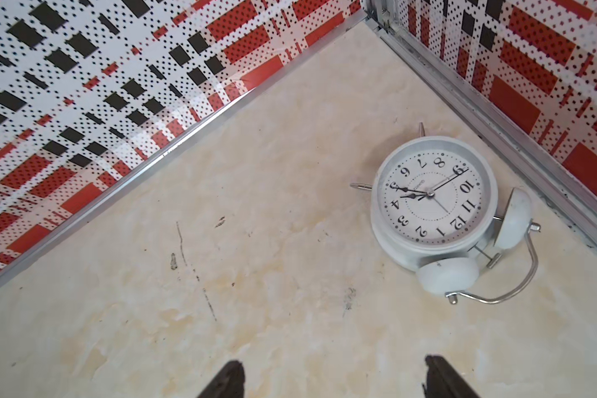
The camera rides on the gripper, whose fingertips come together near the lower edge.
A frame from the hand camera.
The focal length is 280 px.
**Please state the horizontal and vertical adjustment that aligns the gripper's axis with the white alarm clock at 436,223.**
right 8.9 cm, down 2.1 cm

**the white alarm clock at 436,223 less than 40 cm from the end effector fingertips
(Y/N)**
Y

